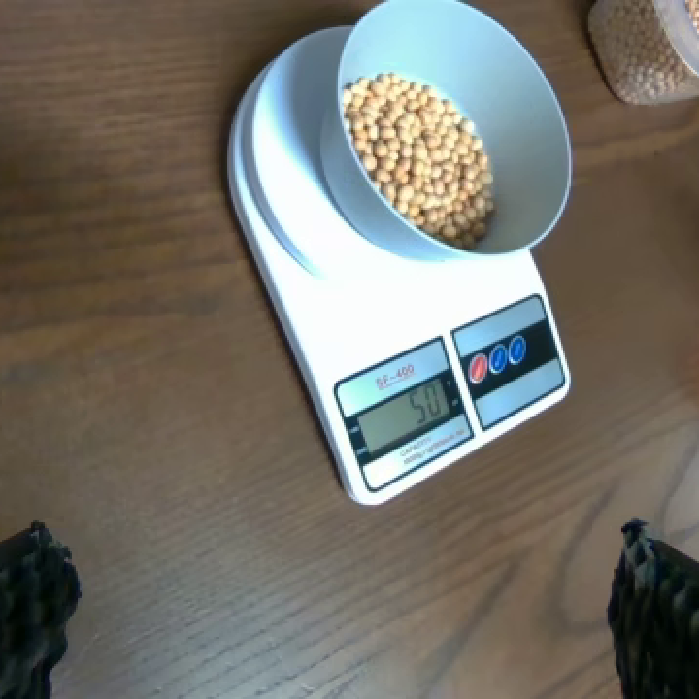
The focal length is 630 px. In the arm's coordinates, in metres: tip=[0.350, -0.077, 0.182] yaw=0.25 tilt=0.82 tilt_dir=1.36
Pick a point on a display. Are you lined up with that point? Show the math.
Display: pixel (414, 408)
Where the gripper would land if lowered vertically: (145, 530)
Error right in the image ≈ 0.120 m
Error up in the image ≈ 0.059 m
Image right, in the arm's axes = (cos(yaw), sin(yaw)) = (cos(0.25), sin(0.25)) = (0.969, 0.247)
Image up, in the arm's axes = (-sin(yaw), cos(yaw)) = (-0.247, 0.969)
Move = error right * image right + error up * image up = 0.120 * (0.969, 0.247) + 0.059 * (-0.247, 0.969) = (0.102, 0.087) m
Target = tip + move = (0.350, -0.077) + (0.102, 0.087) = (0.452, 0.010) m
Length of the move = sqrt(0.102^2 + 0.087^2) = 0.134 m
Lined up (within 0.02 m)? 0.134 >= 0.02, so no
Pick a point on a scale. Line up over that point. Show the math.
Scale: pixel (424, 338)
Where the gripper would land if lowered vertically: (145, 530)
Error right in the image ≈ 0.123 m
Error up in the image ≈ 0.094 m
Image right, in the arm's axes = (cos(yaw), sin(yaw)) = (cos(0.25), sin(0.25)) = (0.969, 0.247)
Image up, in the arm's axes = (-sin(yaw), cos(yaw)) = (-0.247, 0.969)
Move = error right * image right + error up * image up = 0.123 * (0.969, 0.247) + 0.094 * (-0.247, 0.969) = (0.096, 0.121) m
Target = tip + move = (0.350, -0.077) + (0.096, 0.121) = (0.446, 0.044) m
Length of the move = sqrt(0.096^2 + 0.121^2) = 0.154 m
Lined up already (within 0.02 m)? 0.154 >= 0.02, so no
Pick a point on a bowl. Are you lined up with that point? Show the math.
Bowl: pixel (424, 39)
Where the gripper would land if lowered vertically: (145, 530)
Error right in the image ≈ 0.095 m
Error up in the image ≈ 0.224 m
Image right, in the arm's axes = (cos(yaw), sin(yaw)) = (cos(0.25), sin(0.25)) = (0.969, 0.247)
Image up, in the arm's axes = (-sin(yaw), cos(yaw)) = (-0.247, 0.969)
Move = error right * image right + error up * image up = 0.095 * (0.969, 0.247) + 0.224 * (-0.247, 0.969) = (0.037, 0.241) m
Target = tip + move = (0.350, -0.077) + (0.037, 0.241) = (0.387, 0.164) m
Length of the move = sqrt(0.037^2 + 0.241^2) = 0.244 m
Lined up (within 0.02 m)? 0.244 >= 0.02, so no
